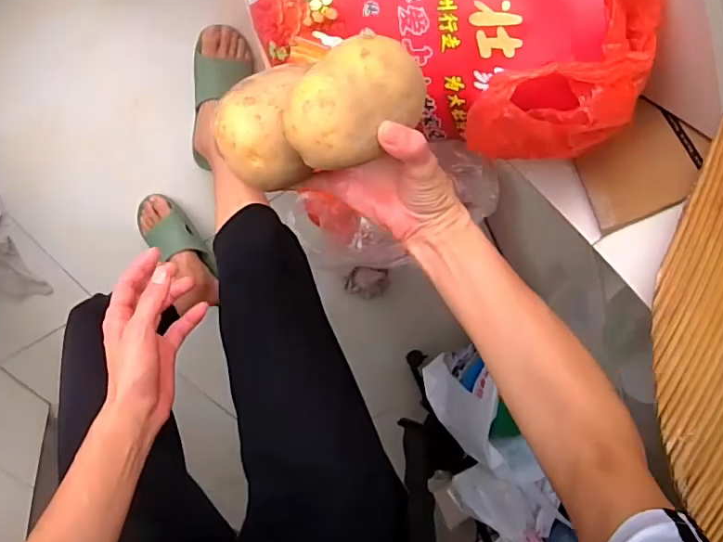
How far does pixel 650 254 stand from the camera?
56.1 centimetres

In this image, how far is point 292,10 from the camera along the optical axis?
53.2cm

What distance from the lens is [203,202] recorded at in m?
1.016

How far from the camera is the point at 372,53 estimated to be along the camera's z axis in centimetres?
34.8

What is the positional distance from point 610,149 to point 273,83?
0.435 m

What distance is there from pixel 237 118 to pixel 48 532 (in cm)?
32.9

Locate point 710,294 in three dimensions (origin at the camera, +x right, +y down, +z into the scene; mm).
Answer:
(311, 39, 438)

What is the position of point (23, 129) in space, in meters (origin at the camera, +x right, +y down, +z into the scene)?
(-0.608, -0.240, 0.877)

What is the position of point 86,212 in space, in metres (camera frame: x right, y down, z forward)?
(-0.526, -0.100, 1.002)

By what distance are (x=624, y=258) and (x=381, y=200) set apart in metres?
0.304

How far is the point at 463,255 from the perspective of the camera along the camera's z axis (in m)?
0.418

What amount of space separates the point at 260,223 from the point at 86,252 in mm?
533

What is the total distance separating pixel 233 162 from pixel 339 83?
99 mm

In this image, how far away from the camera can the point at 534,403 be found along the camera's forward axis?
391mm

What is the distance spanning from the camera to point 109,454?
1.233 feet

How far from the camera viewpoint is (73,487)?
35.9cm

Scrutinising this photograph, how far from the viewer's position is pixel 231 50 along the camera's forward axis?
0.859 metres
